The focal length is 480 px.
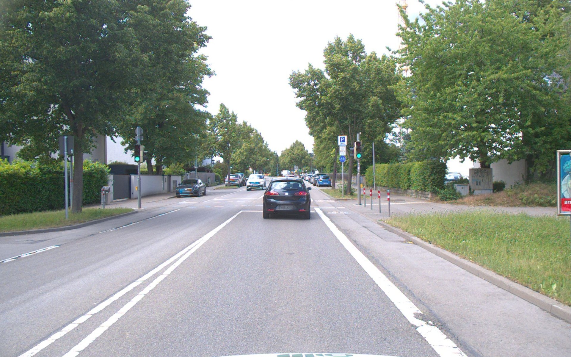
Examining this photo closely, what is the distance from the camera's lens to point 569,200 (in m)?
7.14

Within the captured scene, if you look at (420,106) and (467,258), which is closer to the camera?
(467,258)

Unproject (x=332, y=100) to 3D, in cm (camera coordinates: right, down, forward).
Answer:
(287, -488, 3280)

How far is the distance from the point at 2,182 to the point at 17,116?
30.0ft

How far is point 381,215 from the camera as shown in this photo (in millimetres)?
18180

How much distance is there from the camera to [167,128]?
137 feet

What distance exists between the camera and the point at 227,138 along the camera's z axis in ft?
200

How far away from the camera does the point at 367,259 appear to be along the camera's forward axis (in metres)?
8.94

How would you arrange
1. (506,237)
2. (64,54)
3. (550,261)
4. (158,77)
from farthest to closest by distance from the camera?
(158,77) → (64,54) → (506,237) → (550,261)

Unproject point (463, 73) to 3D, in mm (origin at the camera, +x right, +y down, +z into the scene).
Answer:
(8060, -4529, 22370)

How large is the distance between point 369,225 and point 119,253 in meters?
8.00

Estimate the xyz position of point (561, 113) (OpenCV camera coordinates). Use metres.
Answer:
(12.44, -2.72, 22.05)

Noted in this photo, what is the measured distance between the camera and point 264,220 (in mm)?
16826

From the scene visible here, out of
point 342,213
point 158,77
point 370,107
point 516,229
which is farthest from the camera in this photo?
point 370,107

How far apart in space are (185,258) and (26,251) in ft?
14.3

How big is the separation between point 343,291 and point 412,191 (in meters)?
24.5

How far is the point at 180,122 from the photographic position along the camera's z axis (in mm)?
41298

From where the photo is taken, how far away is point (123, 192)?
3459 cm

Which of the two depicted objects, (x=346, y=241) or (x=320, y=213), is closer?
(x=346, y=241)

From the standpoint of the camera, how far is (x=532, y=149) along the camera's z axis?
22977 millimetres

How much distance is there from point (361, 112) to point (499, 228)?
21.7 meters

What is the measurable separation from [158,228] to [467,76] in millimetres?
17168

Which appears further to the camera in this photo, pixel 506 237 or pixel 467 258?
pixel 506 237
